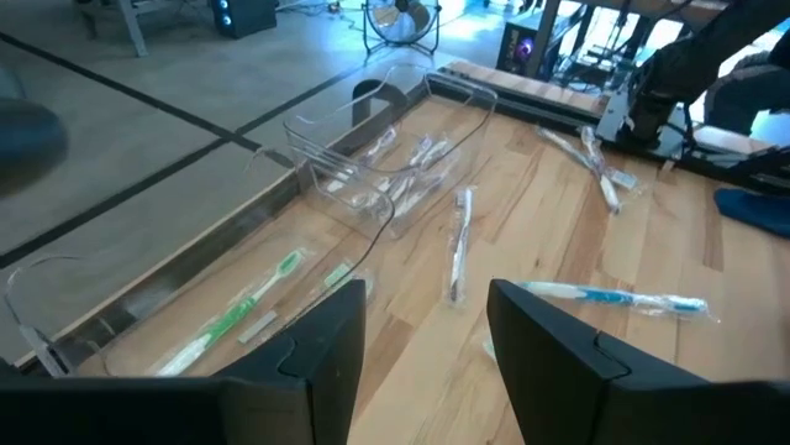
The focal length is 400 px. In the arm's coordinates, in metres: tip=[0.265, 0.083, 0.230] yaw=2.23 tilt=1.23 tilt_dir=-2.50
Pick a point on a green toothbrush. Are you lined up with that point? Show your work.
Green toothbrush: at (232, 318)
Where the gripper would land, going straight down: below the image
Error right in the image ≈ -0.154 m
Error up in the image ≈ 0.159 m
Image right, in the arm's axes = (cos(yaw), sin(yaw)) = (cos(2.23), sin(2.23)) = (-0.612, 0.790)
Image up, in the arm's axes = (-sin(yaw), cos(yaw)) = (-0.790, -0.612)
Move = error right × image right + error up × image up = -0.154 × (-0.612, 0.790) + 0.159 × (-0.790, -0.612) = (-0.031, -0.219) m
New position = tip + move = (0.265, 0.083) + (-0.031, -0.219) = (0.234, -0.136) m
Length of the move = √((-0.031)² + (-0.219)²) = 0.221 m
Lined up (within 0.02 m)? 0.221 ≥ 0.02, so no
